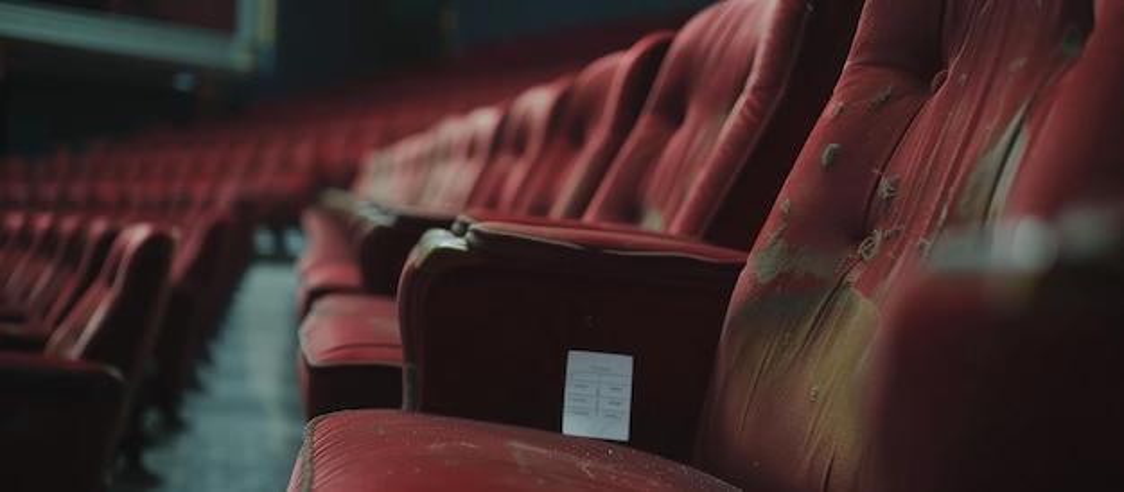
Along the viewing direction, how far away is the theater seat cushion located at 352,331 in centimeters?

438

